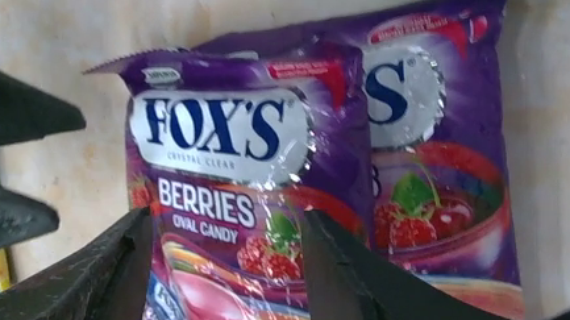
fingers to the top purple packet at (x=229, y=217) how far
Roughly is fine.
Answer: Estimated at 3 cm.
